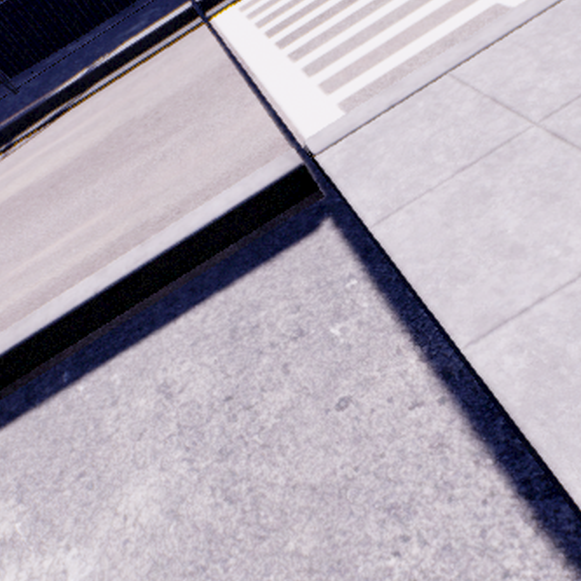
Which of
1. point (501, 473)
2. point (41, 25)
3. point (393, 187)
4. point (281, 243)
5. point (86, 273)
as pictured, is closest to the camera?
point (501, 473)

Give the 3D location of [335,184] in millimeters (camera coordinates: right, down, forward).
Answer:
(357, -773, 4138)

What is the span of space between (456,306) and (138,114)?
23.5ft

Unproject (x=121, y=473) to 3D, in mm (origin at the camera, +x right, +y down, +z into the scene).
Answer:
(-1117, 1249, 3894)

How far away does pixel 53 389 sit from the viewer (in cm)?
507

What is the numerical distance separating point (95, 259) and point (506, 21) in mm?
4423

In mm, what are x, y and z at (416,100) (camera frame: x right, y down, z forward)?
(1013, -1491, 4393)

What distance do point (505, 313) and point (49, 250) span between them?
18.3ft

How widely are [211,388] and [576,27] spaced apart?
3.73 m

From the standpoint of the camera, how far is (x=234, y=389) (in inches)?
153

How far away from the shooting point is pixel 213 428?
3738mm

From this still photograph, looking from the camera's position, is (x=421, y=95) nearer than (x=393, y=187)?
No

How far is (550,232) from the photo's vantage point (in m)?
2.76

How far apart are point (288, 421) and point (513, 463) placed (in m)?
1.41

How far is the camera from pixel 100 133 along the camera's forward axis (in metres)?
8.98

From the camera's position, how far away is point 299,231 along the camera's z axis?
15.9ft

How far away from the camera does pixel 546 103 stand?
352 centimetres

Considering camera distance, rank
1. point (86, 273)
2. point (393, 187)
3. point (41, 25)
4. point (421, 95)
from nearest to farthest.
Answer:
point (393, 187) < point (421, 95) < point (86, 273) < point (41, 25)

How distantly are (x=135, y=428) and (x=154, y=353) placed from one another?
71cm

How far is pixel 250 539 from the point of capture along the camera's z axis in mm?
2977

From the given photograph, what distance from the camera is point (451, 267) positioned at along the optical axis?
2961mm

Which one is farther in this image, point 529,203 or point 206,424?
point 206,424

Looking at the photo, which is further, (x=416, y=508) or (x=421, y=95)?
(x=421, y=95)
